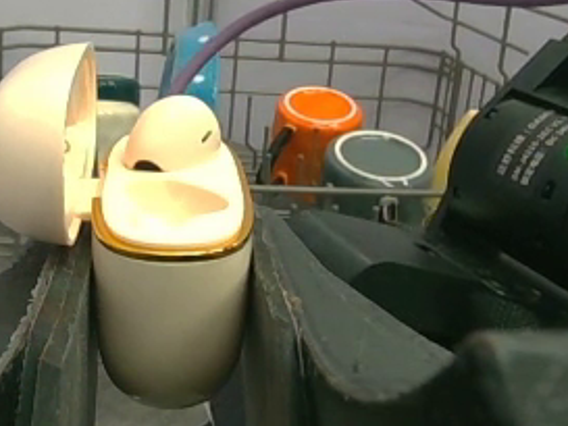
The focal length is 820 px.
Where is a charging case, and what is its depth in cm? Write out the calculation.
Position in the image: (171, 231)
Opposite edges: (25, 61), (237, 355)
Span in the image = sqrt((237 - 25)**2 + (355 - 61)**2) = 362 px
Physical span ~ 5.0 cm
Distance from the camera = focal length * physical span / span in the image = 820 * 5.0 / 362 = 11.3 cm
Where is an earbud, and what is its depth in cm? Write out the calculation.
Position in the image: (175, 134)
Opposite edges: (130, 134), (221, 134)
Span in the image = 221 - 130 = 91 px
Physical span ~ 1.4 cm
Distance from the camera = focal length * physical span / span in the image = 820 * 1.4 / 91 = 12.6 cm
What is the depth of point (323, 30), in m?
0.967
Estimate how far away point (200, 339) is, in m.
0.110
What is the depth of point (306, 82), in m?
0.999
